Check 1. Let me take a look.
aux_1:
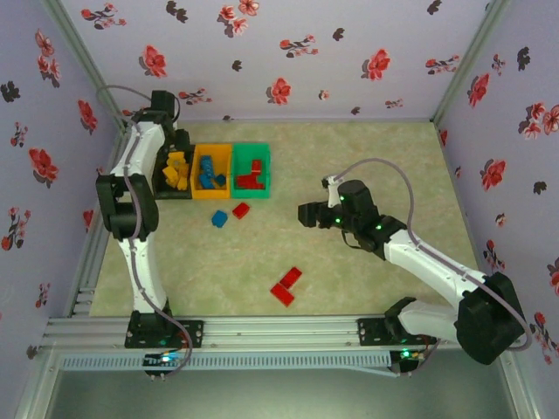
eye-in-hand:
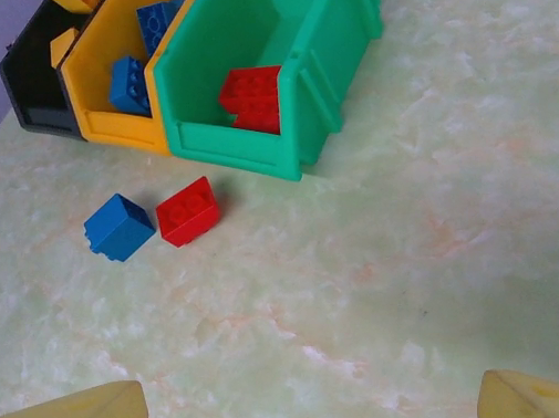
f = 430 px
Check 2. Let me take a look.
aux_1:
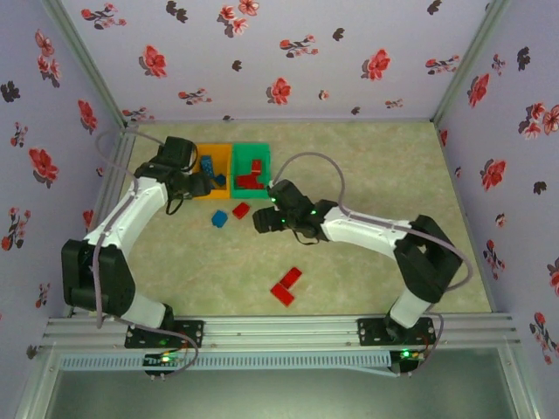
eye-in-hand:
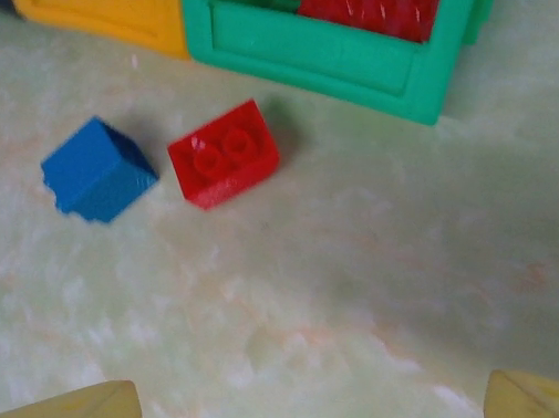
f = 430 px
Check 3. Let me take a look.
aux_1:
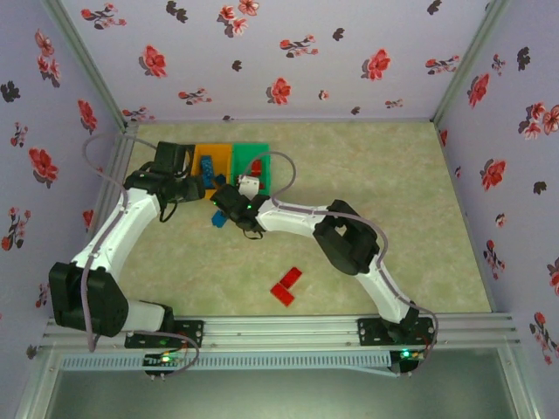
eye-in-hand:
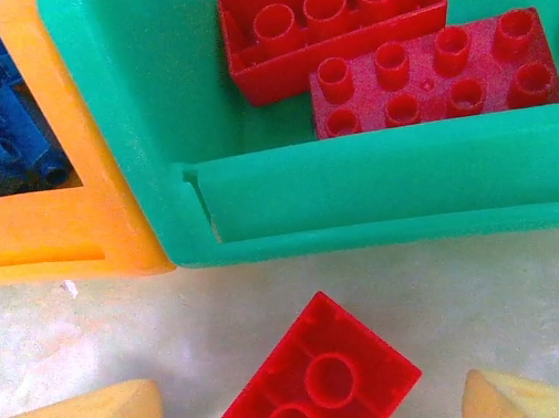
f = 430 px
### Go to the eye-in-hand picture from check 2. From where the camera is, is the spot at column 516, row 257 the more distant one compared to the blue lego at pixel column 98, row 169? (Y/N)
N

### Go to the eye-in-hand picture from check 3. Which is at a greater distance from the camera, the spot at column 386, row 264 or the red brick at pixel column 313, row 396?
spot at column 386, row 264

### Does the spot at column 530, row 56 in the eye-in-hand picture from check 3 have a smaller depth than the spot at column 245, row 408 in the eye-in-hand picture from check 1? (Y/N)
Y

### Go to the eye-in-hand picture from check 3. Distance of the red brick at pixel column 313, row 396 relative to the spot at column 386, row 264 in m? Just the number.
0.045

